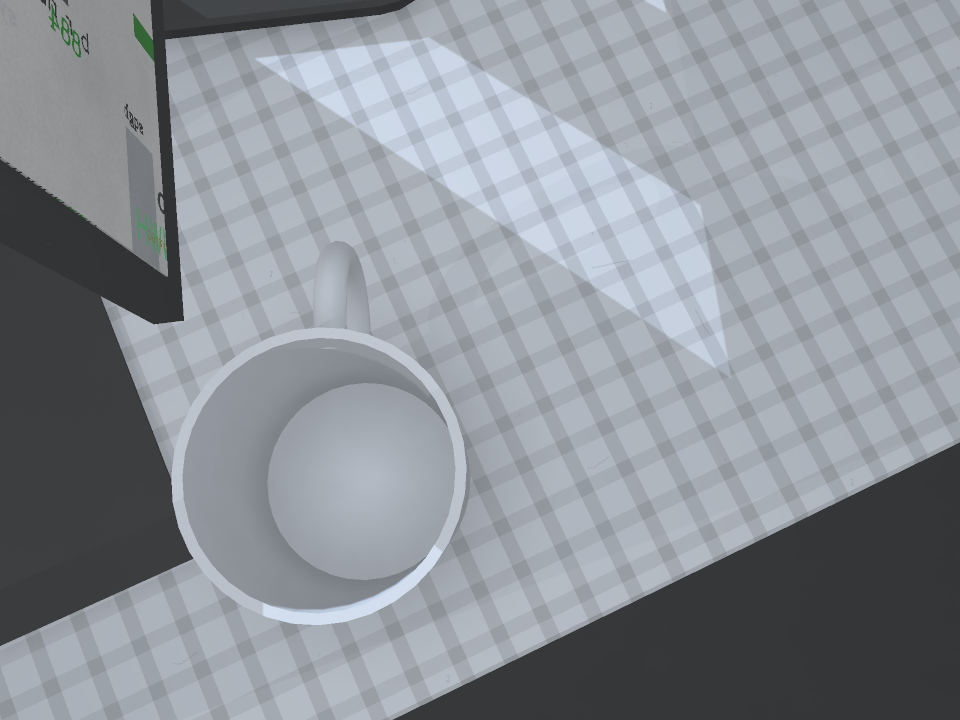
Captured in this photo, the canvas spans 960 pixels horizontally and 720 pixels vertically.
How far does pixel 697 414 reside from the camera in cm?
32.0

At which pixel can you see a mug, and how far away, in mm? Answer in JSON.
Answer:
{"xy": [320, 465], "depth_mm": 313}

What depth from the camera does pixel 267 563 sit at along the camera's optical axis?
263 mm

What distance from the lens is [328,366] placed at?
0.899 feet

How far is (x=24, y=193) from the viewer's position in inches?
5.60

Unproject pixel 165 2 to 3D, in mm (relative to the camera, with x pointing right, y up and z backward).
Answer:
(-129, 147, -338)

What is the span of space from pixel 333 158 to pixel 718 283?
0.164 m

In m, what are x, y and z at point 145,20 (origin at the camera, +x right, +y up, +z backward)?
(-0.087, 0.088, -0.214)

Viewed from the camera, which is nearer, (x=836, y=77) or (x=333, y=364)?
(x=333, y=364)

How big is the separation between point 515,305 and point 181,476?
15.1 centimetres

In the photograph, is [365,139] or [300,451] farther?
[365,139]

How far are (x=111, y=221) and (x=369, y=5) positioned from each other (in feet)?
0.667

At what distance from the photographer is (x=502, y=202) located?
0.335 meters

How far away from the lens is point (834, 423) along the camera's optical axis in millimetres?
320

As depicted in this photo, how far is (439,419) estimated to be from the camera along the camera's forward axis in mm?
316

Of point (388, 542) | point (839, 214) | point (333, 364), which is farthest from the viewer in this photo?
point (839, 214)

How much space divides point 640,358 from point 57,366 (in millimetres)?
228

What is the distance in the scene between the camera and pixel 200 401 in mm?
226
